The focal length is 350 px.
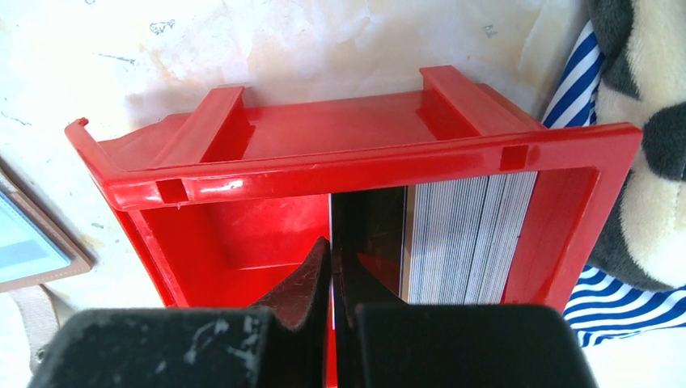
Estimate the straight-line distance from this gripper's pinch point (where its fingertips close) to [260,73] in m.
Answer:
0.080

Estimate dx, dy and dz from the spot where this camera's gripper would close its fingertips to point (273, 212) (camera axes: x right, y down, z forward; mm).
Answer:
(-33, -12, 37)

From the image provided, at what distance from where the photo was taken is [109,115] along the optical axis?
0.156 m

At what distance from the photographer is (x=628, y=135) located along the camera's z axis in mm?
93

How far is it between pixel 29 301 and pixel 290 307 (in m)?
0.229

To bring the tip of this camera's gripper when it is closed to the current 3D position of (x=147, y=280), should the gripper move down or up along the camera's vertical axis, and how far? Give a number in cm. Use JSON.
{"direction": "down", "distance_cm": 3.1}

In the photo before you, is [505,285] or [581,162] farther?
[505,285]

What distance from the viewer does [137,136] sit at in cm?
13.4

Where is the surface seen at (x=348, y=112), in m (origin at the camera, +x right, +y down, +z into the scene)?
(0.002, -0.034, 0.141)

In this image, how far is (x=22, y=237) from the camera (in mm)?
180

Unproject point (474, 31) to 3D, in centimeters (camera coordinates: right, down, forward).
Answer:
(5.5, -7.0, 14.6)

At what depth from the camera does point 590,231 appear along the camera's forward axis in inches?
4.45

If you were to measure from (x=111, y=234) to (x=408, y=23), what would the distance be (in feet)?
0.616

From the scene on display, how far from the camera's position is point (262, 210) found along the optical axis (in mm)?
185

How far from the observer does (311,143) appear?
0.376ft

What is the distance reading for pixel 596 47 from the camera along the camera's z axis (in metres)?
0.139

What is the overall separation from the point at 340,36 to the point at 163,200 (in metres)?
0.097

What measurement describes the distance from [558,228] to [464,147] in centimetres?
5.9

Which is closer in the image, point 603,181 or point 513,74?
point 603,181

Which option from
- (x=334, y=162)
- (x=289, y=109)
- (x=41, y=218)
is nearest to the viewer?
(x=334, y=162)

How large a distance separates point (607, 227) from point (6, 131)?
280 mm

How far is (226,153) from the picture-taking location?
0.115m

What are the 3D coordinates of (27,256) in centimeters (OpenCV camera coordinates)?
(-17.1, 3.3, 18.8)

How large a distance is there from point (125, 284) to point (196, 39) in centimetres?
15.9

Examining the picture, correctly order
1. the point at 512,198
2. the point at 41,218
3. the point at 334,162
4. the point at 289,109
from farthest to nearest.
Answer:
the point at 41,218 → the point at 289,109 → the point at 512,198 → the point at 334,162

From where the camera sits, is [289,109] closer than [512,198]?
No

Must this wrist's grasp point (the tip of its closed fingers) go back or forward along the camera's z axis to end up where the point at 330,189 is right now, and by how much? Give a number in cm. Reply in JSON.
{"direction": "back", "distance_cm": 5.8}
